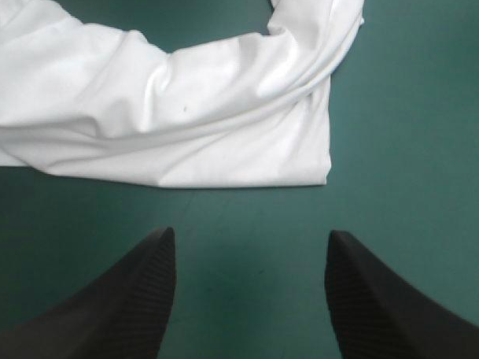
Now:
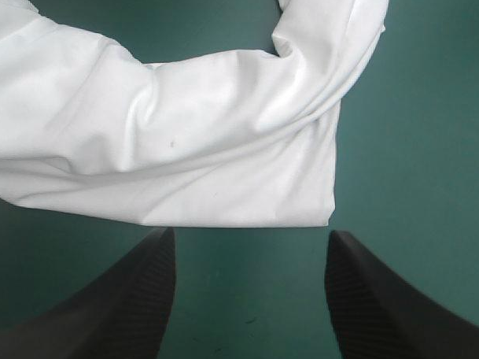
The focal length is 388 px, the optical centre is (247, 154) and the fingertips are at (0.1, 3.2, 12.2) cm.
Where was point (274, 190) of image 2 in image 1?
[276, 152]
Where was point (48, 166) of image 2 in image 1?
[76, 133]
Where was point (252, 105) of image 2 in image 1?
[253, 76]
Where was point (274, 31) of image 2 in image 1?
[268, 23]
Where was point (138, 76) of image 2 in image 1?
[154, 56]
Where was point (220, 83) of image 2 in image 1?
[225, 60]
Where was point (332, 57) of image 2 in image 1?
[319, 36]
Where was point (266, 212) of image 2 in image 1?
[270, 171]
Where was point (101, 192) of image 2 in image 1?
[121, 159]
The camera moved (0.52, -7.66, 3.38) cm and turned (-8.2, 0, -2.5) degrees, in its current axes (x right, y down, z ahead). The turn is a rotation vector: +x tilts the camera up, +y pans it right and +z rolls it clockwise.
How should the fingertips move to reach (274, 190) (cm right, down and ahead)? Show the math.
Same point in image 1: (276, 152)
Lens distortion: small
With the camera's turn undone = (276, 152) rotated by (8.2, 0, 2.5) degrees = (278, 97)
Parallax in y = 97 - 190 = -93 px
Pixels from centre = 97 - 154 = -57 px
Depth = (focal length × move down - pixels from centre × move ahead) / parallax = (388 × (-7.66) - (-57) × 3.38) / (-93) = (-2972.08 - (-192.66)) / (-93) = -2779.42 / (-93) = 29.9 cm
Right of the camera = (x - centre x) × depth / focal length = (274 - 247) × 29.9 / 388 = 2.1 cm
Down from the camera = (y - centre y) × depth / focal length = (190 - 154) × 29.9 / 388 = 2.8 cm
From the fingertips = (right, down, depth) - fingertips = (2.1, 2.8, 29.9) - (0.1, 3.2, 12.2) = (2.0, -0.4, 17.7) cm
Would closing now pinch that exact spot? no
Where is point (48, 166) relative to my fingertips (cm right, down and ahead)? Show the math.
Same point in image 1: (76, 133)
Lens distortion: small
With the camera's turn undone = (76, 133) rotated by (8.2, 0, 2.5) degrees = (75, 69)
Parallax in y = 69 - 166 = -97 px
Pixels from centre = 69 - 154 = -85 px
Depth = (focal length × move down - pixels from centre × move ahead) / parallax = (388 × (-7.66) - (-85) × 3.38) / (-97) = (-2972.08 - (-287.3)) / (-97) = -2684.78 / (-97) = 27.7 cm
Right of the camera ≈ -14.1 cm
Down from the camera ≈ 0.8 cm
From the fingertips = (right, down, depth) - fingertips = (-14.1, 0.8, 27.7) - (0.1, 3.2, 12.2) = (-14.2, -2.4, 15.5) cm
Would closing now pinch that exact spot? no
